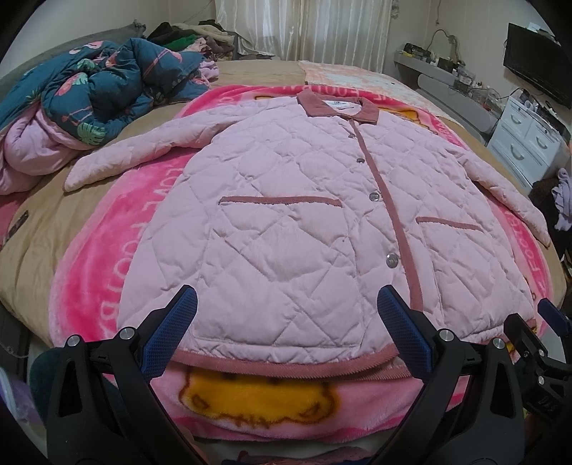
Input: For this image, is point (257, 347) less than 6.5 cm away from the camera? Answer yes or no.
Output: No.
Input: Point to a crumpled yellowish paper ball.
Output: There isn't a crumpled yellowish paper ball in this view.
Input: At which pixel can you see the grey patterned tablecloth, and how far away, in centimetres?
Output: I don't see the grey patterned tablecloth anywhere in the frame.
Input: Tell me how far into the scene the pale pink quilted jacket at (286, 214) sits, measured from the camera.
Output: Roughly 23.5 cm.
